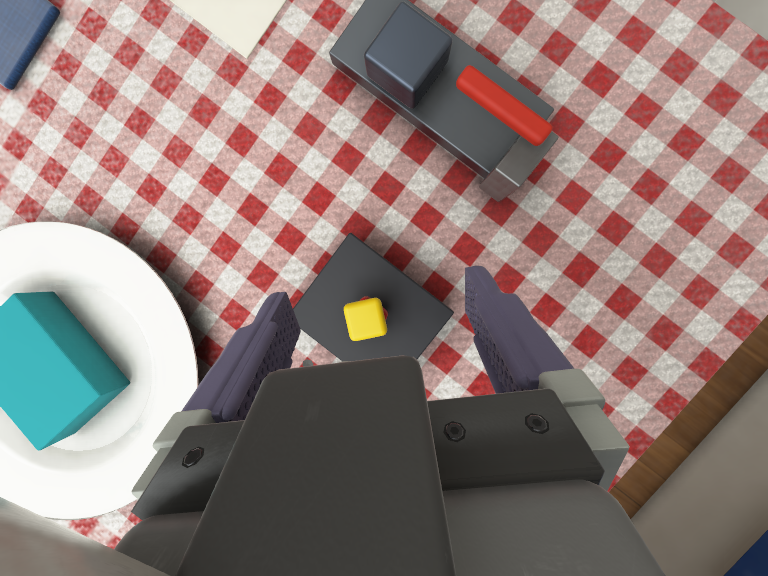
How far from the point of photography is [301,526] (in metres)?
0.034

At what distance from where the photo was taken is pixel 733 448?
0.928 metres

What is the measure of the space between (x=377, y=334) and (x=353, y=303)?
3.2 cm

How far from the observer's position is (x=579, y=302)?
0.280m

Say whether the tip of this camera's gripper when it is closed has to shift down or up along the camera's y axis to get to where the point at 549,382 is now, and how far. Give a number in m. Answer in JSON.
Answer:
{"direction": "down", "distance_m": 0.019}

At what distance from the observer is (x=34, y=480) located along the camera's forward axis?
0.303 meters

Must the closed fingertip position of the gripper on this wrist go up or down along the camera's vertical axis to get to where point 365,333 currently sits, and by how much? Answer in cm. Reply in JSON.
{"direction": "down", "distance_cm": 3.0}

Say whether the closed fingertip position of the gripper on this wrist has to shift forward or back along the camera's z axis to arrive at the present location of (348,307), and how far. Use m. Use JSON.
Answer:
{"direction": "forward", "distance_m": 0.074}

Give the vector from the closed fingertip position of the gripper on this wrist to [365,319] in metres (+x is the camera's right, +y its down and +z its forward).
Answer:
(-0.012, 0.018, 0.073)

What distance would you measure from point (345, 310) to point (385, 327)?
3.5cm

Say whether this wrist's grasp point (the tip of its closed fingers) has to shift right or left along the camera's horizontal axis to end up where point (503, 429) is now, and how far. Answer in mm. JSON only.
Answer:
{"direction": "right", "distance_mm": 29}

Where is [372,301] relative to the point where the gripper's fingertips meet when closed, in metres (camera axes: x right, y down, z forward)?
(-0.006, 0.004, 0.072)

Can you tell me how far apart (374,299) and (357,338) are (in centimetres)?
3.5

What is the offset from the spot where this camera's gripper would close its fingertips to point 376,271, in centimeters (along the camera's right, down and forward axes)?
(-0.3, -2.2, 10.0)

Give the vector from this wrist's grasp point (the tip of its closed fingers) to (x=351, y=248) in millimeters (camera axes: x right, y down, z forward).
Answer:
(-26, -43, 101)

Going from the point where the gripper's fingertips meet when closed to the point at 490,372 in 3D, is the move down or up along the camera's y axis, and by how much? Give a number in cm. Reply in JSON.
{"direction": "down", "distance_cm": 2.7}

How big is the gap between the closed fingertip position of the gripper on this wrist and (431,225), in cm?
15.4

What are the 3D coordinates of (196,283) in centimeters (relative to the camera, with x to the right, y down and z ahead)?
(-19.9, -0.5, 30.3)

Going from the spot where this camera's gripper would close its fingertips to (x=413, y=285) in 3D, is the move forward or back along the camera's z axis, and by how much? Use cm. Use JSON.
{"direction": "forward", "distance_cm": 9.9}

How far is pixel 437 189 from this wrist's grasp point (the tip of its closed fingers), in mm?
173
